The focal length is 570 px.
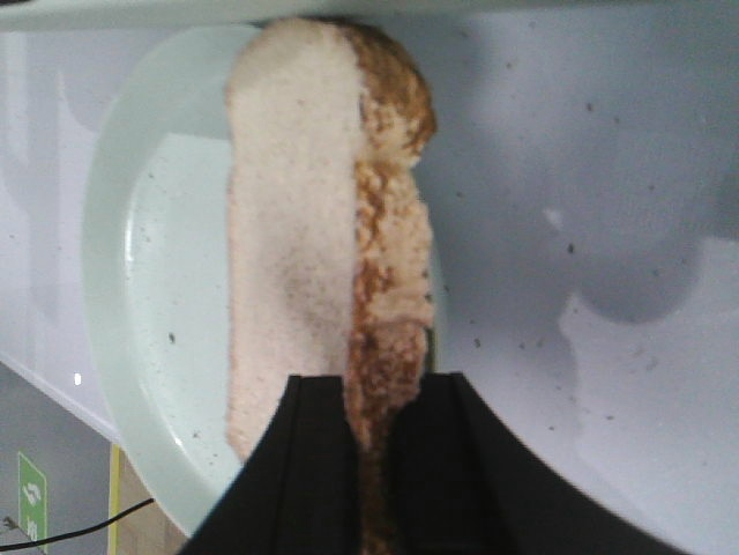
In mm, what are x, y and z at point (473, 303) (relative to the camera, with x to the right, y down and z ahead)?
(31, 11, 161)

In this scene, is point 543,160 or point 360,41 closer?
point 360,41

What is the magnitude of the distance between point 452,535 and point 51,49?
310 millimetres

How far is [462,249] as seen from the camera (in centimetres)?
16.1

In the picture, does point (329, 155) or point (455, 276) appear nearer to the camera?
point (329, 155)

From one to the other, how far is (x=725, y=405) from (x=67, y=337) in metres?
0.312

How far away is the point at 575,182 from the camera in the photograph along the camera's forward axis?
5.58 inches

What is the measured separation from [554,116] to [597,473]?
0.299 feet

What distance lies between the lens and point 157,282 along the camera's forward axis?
0.822 ft

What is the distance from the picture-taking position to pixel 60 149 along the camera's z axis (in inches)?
11.73

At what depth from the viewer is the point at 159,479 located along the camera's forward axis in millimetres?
239

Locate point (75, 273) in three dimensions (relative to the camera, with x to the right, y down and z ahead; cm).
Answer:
(-15.4, 0.5, 30.4)

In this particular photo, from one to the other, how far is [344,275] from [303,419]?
3.4cm

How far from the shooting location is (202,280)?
0.231 m

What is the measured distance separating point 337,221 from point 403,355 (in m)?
0.035

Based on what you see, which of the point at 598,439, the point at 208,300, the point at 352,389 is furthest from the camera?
the point at 208,300

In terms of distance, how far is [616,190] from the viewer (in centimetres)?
13.7

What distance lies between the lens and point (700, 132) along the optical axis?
4.93 inches

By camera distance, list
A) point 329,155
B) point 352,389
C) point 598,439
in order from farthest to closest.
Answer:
point 598,439 > point 329,155 > point 352,389

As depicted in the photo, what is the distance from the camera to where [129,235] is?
0.258 meters

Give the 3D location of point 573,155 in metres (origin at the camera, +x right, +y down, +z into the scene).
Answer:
(0.051, -0.027, 0.142)

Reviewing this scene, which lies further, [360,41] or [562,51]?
[562,51]
